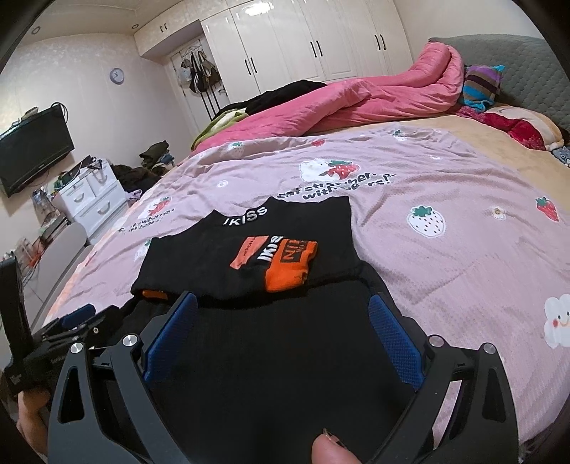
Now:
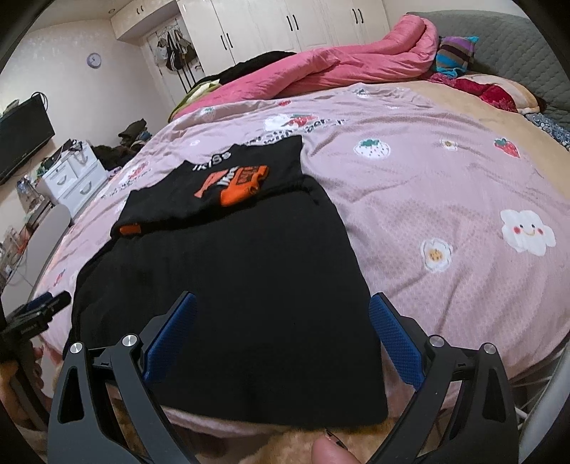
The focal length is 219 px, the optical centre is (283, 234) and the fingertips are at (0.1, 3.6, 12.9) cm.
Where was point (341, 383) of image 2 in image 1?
out of view
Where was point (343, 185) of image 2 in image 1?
[406, 280]
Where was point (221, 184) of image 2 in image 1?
[263, 259]
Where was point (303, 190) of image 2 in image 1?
[361, 280]
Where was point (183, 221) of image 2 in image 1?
[219, 302]
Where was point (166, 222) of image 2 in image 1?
[198, 298]
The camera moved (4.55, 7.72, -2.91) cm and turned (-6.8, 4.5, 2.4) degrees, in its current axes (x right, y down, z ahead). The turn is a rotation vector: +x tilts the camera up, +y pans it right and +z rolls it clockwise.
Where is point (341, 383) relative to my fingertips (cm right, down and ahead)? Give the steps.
In image 1: out of view, so can't triangulate
Depth: about 10.9 cm
Right of the camera: about 3.6 cm
Down from the camera: about 9.2 cm
From the fingertips = (right, down, depth) - fingertips = (3.6, 9.2, 10.9) - (0.1, 3.6, 12.9) = (3.5, 5.6, -2.0) cm
Would the fingertips close on that exact spot? no
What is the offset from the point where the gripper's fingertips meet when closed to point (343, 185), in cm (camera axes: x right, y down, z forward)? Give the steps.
In image 1: (406, 280)
Lens distortion: too large to triangulate
Depth: about 25.0 cm
Right of the camera: about 7.2 cm
Down from the camera: about -5.8 cm
From the fingertips = (right, down, depth) - fingertips = (7.2, -5.8, 25.0) - (0.1, 3.6, 12.9) = (7.1, -9.4, 12.1) cm
Would the fingertips close on that exact spot? no
